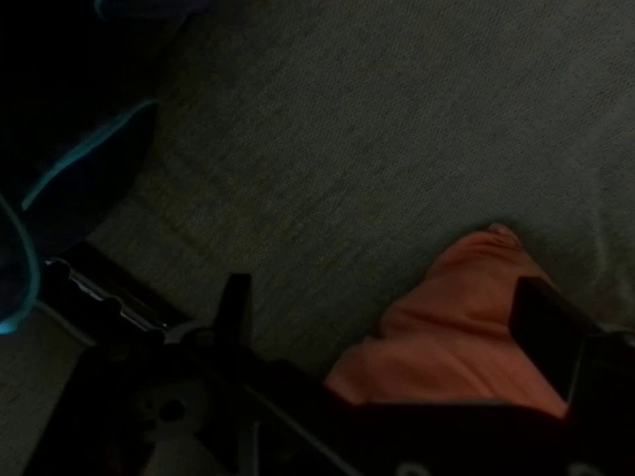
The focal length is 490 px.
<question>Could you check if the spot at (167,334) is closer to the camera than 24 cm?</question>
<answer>No.</answer>
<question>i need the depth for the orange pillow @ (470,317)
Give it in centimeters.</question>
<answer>Estimated at 32.6 cm.</answer>
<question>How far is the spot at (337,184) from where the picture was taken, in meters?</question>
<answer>The spot at (337,184) sits about 0.379 m away.</answer>
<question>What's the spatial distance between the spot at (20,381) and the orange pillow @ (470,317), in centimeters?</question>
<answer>Estimated: 30.8 cm.</answer>
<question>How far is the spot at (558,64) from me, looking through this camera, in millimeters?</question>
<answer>It's 356 mm away.</answer>
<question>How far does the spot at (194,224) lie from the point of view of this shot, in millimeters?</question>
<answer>Approximately 384 mm.</answer>
